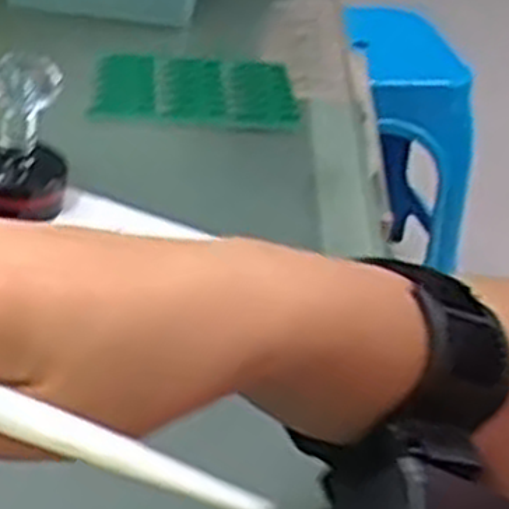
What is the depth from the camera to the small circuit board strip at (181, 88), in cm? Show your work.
Edge pixels: (93, 89), (299, 101)
Physical span across the line of sight ≈ 13.0 cm
Span in pixels = √((299 - 93)² + (101 - 89)²) = 206 px
Focal length ≈ 1060 px
Distance from the camera = focal length · physical span / span in pixels = 1060 · 13.0 / 206 = 66.9 cm
